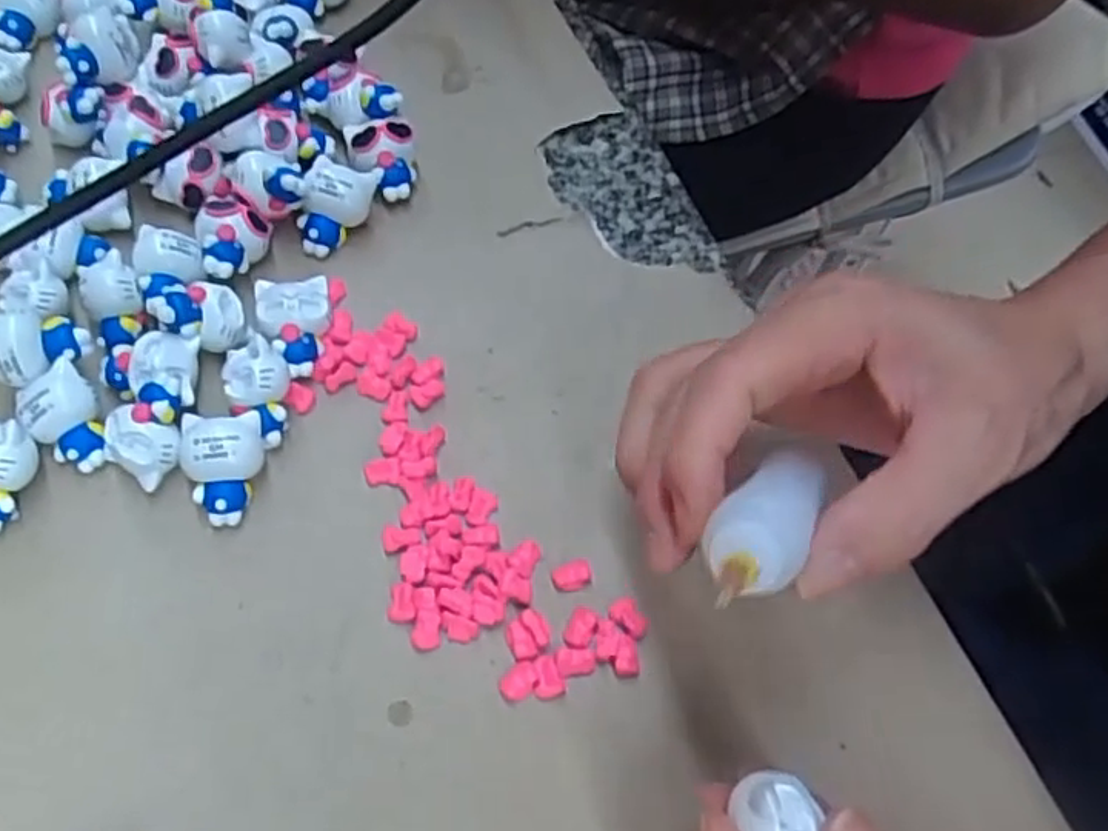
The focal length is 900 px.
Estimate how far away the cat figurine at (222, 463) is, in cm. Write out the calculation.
Opposite edges: (222, 415), (222, 529)
Physical span: about 3.6 cm
Span in the image = 529 - 415 = 114 px
Depth = focal length * physical span / span in the image = 900 * 3.6 / 114 = 28.4 cm
